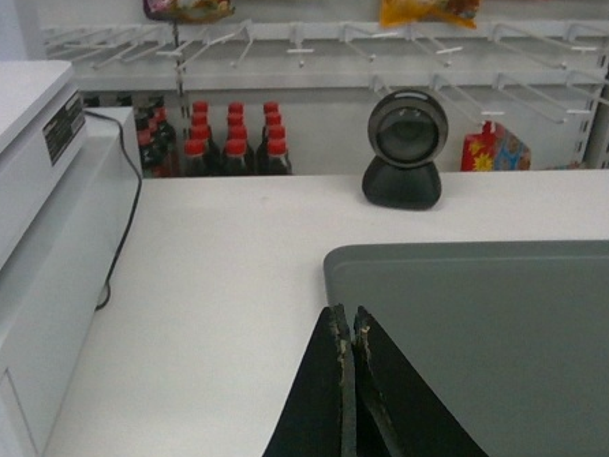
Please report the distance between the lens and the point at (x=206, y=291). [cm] 51.8 centimeters
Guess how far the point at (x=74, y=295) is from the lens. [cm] 41.9 centimeters
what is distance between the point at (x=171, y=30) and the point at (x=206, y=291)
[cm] 65.4 centimeters
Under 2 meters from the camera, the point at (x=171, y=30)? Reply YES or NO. YES
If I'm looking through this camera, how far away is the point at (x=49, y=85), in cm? 42.4 centimeters
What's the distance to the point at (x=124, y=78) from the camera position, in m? 1.041 meters
